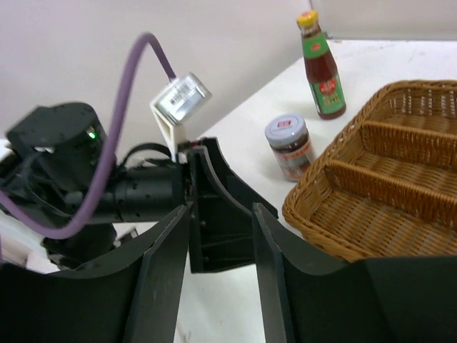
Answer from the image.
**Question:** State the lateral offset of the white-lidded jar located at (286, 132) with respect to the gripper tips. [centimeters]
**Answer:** right: 8.9

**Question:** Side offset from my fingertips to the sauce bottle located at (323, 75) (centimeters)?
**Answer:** right: 16.6

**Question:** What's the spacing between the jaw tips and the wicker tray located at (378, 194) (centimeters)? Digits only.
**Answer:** 27.6

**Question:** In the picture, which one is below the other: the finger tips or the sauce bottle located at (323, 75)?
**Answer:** the finger tips

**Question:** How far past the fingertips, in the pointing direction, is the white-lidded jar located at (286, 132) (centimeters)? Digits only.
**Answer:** 22.7

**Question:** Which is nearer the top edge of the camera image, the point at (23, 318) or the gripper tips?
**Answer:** the gripper tips

